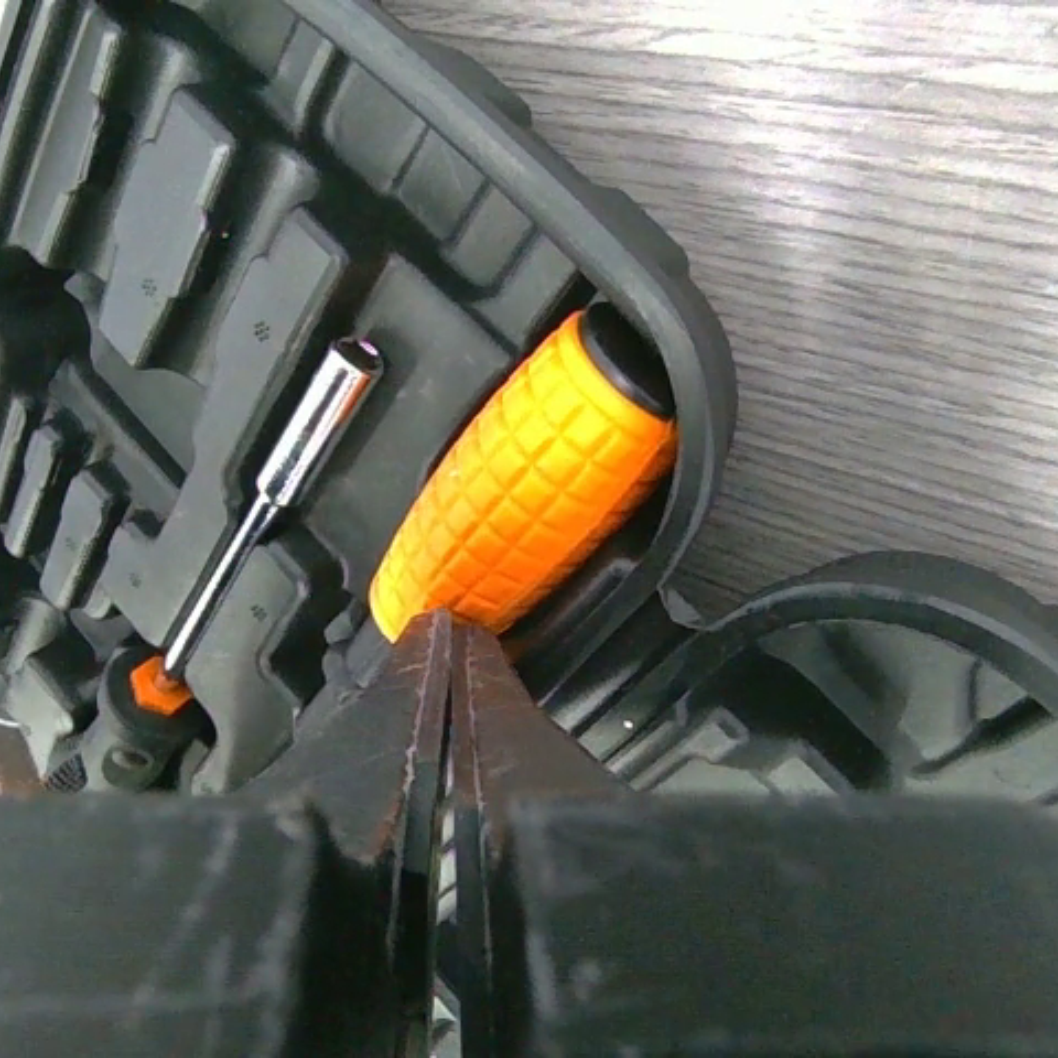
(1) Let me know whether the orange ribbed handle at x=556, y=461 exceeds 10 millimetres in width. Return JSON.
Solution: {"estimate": true}
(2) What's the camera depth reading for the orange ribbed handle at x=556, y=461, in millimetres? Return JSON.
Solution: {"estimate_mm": 121}
